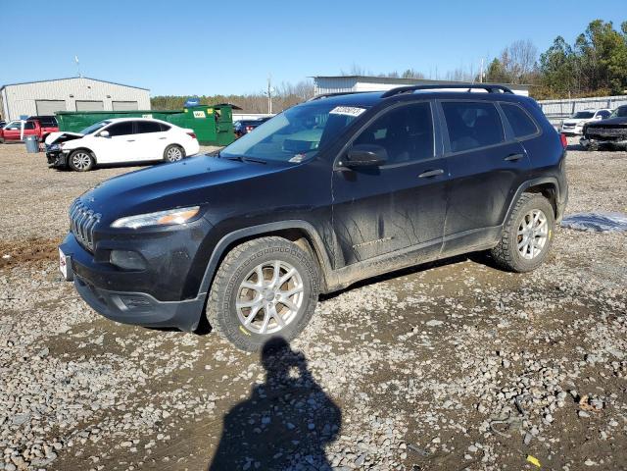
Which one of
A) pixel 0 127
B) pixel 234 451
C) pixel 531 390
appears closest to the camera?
pixel 234 451

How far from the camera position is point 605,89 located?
54719 mm

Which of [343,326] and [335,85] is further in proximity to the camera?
[335,85]

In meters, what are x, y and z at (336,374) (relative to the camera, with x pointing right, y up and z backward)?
(0.15, -0.91, -3.24)

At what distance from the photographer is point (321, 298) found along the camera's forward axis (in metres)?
4.46

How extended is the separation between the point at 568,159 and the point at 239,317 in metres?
15.3

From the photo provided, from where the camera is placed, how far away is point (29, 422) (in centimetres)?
279

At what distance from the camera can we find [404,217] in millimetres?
3977

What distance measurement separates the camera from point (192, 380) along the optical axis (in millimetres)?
3211

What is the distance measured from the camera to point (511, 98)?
493cm

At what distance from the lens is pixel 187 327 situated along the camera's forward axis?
10.8ft

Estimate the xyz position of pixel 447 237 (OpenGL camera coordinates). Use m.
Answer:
(1.18, -0.02, -4.32)

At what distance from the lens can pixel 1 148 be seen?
2741 cm

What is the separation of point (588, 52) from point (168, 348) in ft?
218

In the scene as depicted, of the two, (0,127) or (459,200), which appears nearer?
(459,200)

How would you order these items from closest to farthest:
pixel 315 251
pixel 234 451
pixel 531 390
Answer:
pixel 234 451, pixel 531 390, pixel 315 251

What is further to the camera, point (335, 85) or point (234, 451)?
point (335, 85)

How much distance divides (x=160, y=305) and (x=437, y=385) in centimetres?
184

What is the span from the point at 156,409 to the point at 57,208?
7.17 meters

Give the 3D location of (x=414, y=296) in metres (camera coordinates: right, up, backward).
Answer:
(0.92, -0.56, -4.46)

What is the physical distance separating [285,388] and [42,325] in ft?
7.28

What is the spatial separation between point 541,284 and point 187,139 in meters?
13.5

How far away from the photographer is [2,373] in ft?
10.8
